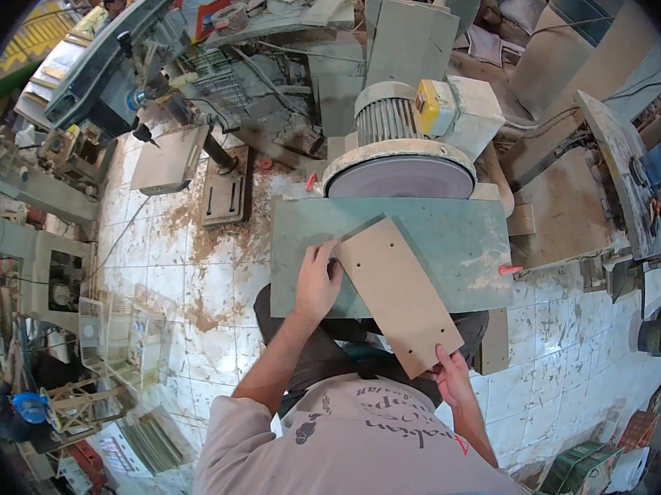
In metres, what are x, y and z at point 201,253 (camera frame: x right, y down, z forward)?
(-0.643, 0.025, 1.157)

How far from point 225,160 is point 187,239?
0.457m

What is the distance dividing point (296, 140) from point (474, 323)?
109.2 centimetres

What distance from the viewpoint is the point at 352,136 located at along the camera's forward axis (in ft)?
1.852

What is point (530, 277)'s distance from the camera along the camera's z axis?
98.3cm

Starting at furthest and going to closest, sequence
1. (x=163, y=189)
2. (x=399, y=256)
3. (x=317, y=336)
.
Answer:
1. (x=163, y=189)
2. (x=317, y=336)
3. (x=399, y=256)

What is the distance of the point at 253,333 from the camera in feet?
3.482

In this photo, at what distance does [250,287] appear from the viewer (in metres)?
1.113

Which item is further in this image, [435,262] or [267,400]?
[435,262]

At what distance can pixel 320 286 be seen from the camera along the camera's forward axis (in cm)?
40.8

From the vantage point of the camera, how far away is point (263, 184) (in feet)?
3.983

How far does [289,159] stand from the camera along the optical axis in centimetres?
116.5

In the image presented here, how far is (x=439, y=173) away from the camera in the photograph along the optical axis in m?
0.406

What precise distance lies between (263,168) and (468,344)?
1174 millimetres

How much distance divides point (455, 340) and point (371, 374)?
0.202m

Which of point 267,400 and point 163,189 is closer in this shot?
point 267,400

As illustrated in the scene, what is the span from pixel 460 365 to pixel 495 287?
0.594 ft

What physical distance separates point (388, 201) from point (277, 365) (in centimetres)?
37.2

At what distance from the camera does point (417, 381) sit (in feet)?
1.664

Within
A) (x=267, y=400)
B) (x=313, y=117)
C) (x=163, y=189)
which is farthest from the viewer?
(x=313, y=117)

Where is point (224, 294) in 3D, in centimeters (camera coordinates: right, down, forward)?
(-49.7, 21.7, 110.2)

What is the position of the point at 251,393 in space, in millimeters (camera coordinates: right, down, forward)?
(-129, 232, 343)

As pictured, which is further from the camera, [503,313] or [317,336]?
[503,313]
